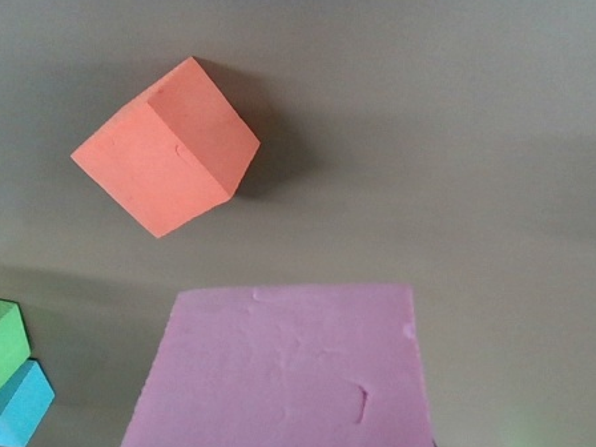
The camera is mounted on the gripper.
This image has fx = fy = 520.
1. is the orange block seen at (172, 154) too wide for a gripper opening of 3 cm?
yes
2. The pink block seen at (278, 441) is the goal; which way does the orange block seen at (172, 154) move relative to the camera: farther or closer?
closer
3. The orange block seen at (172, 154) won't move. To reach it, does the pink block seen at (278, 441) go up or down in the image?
up
